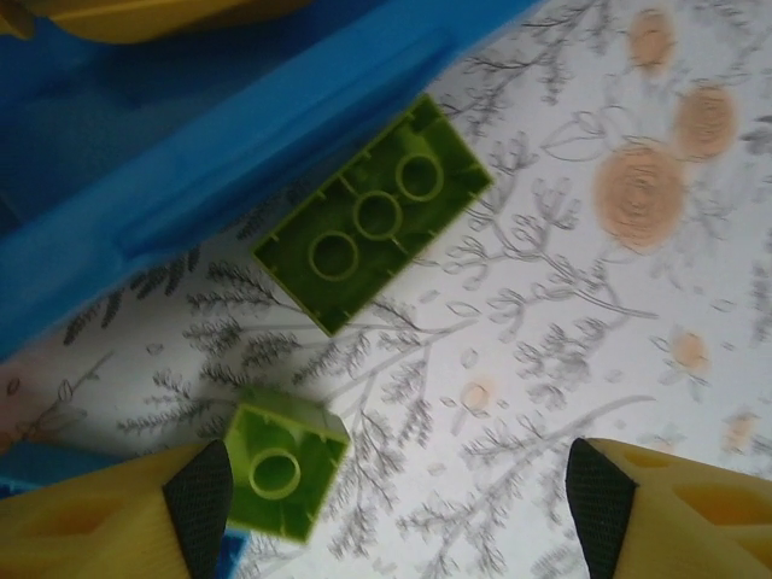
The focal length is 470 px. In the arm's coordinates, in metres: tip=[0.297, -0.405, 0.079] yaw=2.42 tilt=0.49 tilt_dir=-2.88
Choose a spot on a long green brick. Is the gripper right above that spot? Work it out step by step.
Long green brick: at (374, 217)
Where the gripper would land: (344, 390)
Error right in the image ≈ 0.007 m
Error up in the image ≈ 0.053 m
Image right, in the arm's axes = (cos(yaw), sin(yaw)) = (cos(2.42), sin(2.42)) = (-0.751, 0.661)
Image up, in the arm's axes = (-sin(yaw), cos(yaw)) = (-0.661, -0.751)
Move = error right × image right + error up × image up = 0.007 × (-0.751, 0.661) + 0.053 × (-0.661, -0.751) = (-0.040, -0.035) m
Goal = tip + move = (0.297, -0.405) + (-0.040, -0.035) = (0.257, -0.440) m
Length of the move = √((-0.040)² + (-0.035)²) = 0.053 m
Lined up (within 0.02 m)? 0.053 ≥ 0.02, so no
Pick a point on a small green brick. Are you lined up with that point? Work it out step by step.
Small green brick: at (284, 465)
Where the gripper would land: (344, 390)
Error right in the image ≈ -0.020 m
Error up in the image ≈ -0.015 m
Image right, in the arm's axes = (cos(yaw), sin(yaw)) = (cos(2.42), sin(2.42)) = (-0.751, 0.661)
Image up, in the arm's axes = (-sin(yaw), cos(yaw)) = (-0.661, -0.751)
Move = error right × image right + error up × image up = -0.020 × (-0.751, 0.661) + (-0.015) × (-0.661, -0.751) = (0.025, -0.002) m
Goal = tip + move = (0.297, -0.405) + (0.025, -0.002) = (0.322, -0.407) m
Length of the move = √(0.025² + (-0.002)²) = 0.025 m
Lined up (within 0.02 m)? 0.025 ≥ 0.02, so no
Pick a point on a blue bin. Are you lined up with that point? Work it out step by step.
Blue bin: at (241, 157)
Where the gripper would land: (344, 390)
Error right in the image ≈ -0.028 m
Error up in the image ≈ 0.059 m
Image right, in the arm's axes = (cos(yaw), sin(yaw)) = (cos(2.42), sin(2.42)) = (-0.751, 0.661)
Image up, in the arm's axes = (-sin(yaw), cos(yaw)) = (-0.661, -0.751)
Move = error right × image right + error up × image up = -0.028 × (-0.751, 0.661) + 0.059 × (-0.661, -0.751) = (-0.018, -0.063) m
Goal = tip + move = (0.297, -0.405) + (-0.018, -0.063) = (0.279, -0.468) m
Length of the move = √((-0.018)² + (-0.063)²) = 0.066 m
Lined up (within 0.02 m)? 0.066 ≥ 0.02, so no
